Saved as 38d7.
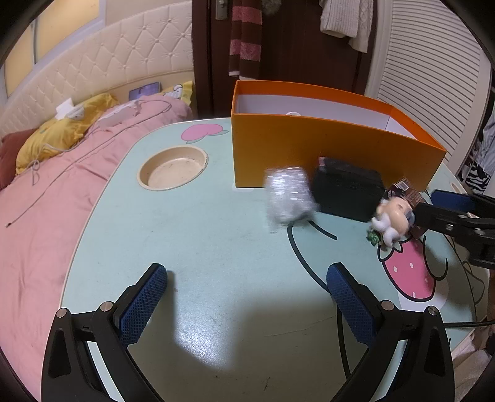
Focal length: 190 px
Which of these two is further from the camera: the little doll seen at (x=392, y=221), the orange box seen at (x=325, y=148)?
The orange box, it's more distant.
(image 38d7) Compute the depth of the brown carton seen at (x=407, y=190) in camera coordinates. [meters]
0.13 m.
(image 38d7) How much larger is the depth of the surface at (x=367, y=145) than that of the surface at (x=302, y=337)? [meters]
Looks like 0.04 m.
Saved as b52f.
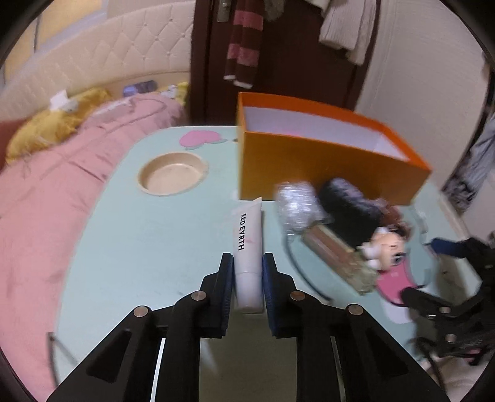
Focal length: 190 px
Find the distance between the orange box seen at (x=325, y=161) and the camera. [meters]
About 0.14 m from the camera.
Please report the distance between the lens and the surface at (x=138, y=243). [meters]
Its depth is about 0.13 m.
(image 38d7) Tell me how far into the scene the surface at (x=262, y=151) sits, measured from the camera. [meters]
It's 0.13 m away.
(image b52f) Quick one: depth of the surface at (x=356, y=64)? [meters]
The camera is 0.59 m from the surface at (x=356, y=64).
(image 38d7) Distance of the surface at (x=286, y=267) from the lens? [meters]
Around 0.12 m.
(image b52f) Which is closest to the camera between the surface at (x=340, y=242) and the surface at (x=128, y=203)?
the surface at (x=340, y=242)
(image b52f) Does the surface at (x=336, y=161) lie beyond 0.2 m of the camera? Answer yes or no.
no
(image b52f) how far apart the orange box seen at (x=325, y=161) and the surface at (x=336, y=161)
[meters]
It comes to 0.01 m.
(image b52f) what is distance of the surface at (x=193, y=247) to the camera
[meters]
It's about 0.14 m away.
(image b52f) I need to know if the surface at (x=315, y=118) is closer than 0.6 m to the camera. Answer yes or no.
yes
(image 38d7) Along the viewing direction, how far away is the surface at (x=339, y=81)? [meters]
Maybe 0.67 m.
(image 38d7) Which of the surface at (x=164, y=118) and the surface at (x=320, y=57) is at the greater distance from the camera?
It would be the surface at (x=320, y=57).
